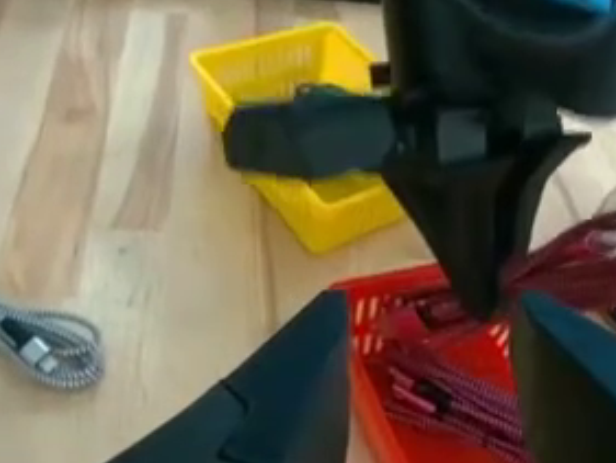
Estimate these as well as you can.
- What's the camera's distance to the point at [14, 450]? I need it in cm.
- 32.6 cm
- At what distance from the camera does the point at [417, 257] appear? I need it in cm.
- 43.1 cm
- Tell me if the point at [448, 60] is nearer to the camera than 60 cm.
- yes
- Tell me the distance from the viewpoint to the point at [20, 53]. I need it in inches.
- 20.4 in
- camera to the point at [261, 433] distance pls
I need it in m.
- 0.066 m
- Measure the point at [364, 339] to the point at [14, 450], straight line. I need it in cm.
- 16.3 cm
